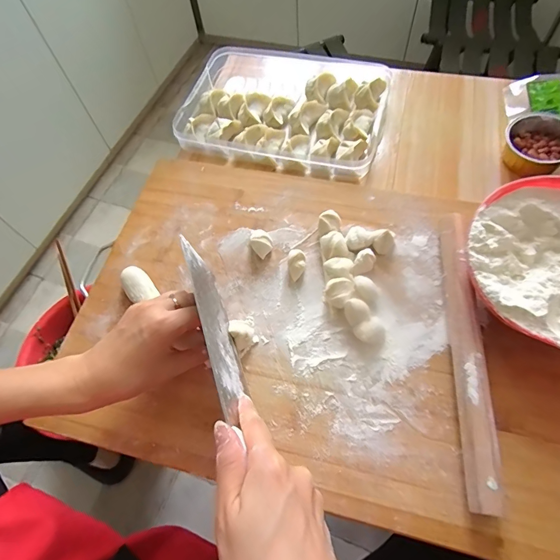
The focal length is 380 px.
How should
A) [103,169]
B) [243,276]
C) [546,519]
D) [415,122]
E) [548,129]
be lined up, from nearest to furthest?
1. [546,519]
2. [243,276]
3. [548,129]
4. [415,122]
5. [103,169]

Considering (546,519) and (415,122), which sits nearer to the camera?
(546,519)

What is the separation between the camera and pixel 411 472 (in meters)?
0.312

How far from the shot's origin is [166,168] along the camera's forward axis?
19.73 inches

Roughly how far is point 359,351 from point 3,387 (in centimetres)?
29.3

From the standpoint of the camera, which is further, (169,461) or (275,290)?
(275,290)

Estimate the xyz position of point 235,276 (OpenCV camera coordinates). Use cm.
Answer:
(-4.9, -0.4, 40.8)

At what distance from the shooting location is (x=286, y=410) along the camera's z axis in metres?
0.342

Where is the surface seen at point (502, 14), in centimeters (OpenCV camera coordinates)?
(60.7, -72.2, 102.1)

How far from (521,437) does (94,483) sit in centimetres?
82.1

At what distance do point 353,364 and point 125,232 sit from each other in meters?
0.303

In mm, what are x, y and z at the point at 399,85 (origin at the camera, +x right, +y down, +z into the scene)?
(177, -287, 554)

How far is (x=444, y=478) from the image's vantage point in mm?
309

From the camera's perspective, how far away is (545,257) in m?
0.357

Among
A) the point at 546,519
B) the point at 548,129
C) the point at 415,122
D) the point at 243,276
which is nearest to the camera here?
the point at 546,519

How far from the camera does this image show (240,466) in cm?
22.6

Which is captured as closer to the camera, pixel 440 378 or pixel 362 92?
pixel 440 378

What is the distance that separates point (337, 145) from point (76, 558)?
0.602m

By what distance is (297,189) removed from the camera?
18.04 inches

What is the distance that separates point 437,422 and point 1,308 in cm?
118.7

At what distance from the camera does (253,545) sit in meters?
0.188

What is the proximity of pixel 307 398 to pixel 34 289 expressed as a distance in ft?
3.397

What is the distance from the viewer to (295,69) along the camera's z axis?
0.589 meters
